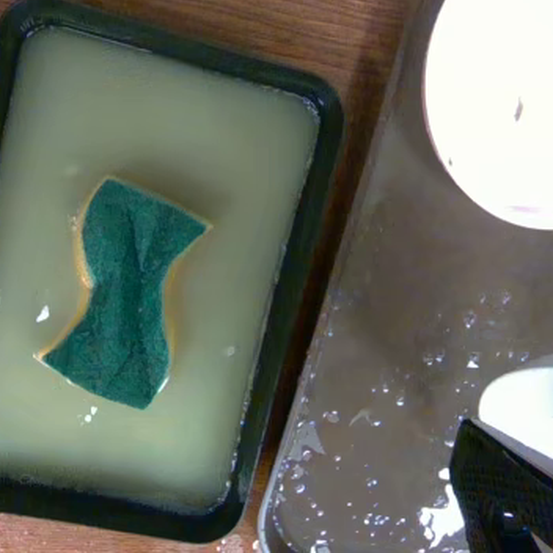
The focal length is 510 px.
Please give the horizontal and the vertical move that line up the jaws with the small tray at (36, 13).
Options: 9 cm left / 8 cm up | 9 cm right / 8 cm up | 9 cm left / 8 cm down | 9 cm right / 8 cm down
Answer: 9 cm left / 8 cm up
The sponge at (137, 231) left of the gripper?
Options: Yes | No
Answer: Yes
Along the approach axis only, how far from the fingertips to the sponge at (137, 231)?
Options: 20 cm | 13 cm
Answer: 20 cm
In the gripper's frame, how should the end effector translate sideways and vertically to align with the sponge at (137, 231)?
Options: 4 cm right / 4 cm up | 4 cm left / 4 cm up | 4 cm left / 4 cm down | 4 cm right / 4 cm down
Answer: 4 cm left / 4 cm down
